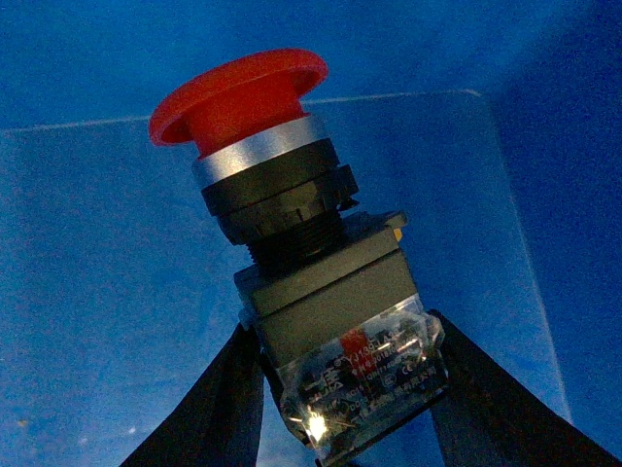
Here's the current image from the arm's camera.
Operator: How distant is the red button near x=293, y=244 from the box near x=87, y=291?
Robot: ~15.0 cm
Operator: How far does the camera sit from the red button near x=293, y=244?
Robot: ~7.8 cm
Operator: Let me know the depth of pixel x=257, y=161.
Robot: ~7.2 cm
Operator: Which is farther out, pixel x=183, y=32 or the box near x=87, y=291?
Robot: the box near x=87, y=291
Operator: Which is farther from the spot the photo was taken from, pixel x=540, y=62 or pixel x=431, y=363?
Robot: pixel x=540, y=62
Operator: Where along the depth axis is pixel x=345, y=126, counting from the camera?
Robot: ~20.9 cm
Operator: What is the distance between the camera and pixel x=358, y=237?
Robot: ~8.0 cm
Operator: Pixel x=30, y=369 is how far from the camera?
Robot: ~17.4 cm
